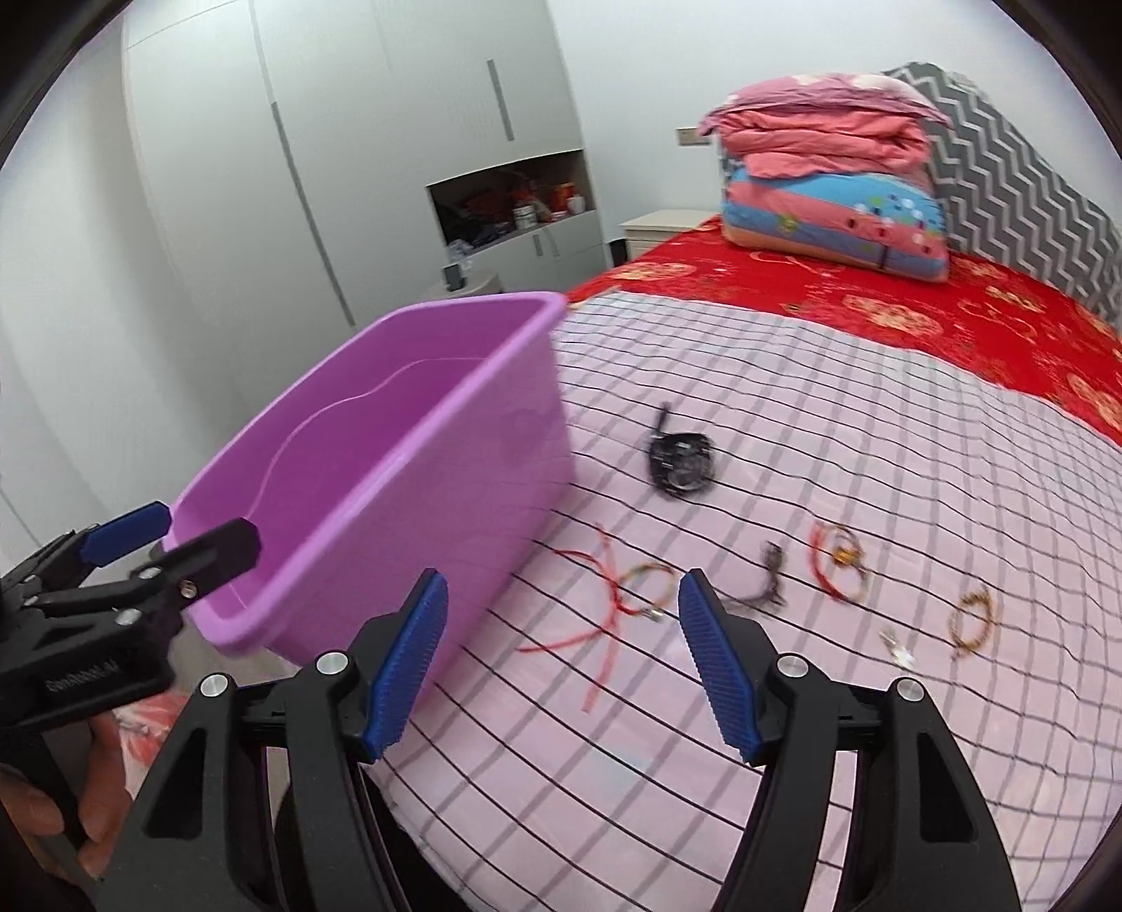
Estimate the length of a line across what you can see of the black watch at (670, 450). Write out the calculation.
Physical size ≈ 6.5 cm
Endpoints: (647, 450), (714, 452)
Apparent size = sqrt((714 - 647)^2 + (452 - 450)^2) = 67 px
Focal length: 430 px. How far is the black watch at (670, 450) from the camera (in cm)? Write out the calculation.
Depth = focal length * physical size / apparent size = 430 * 6.5 / 67 = 41.7 cm
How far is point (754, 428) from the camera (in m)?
0.45
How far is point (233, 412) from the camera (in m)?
1.56
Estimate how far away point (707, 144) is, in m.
1.46
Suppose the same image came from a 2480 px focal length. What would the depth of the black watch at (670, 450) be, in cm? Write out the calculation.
Depth = focal length * physical size / apparent size = 2480 * 6.5 / 67 = 240.6 cm
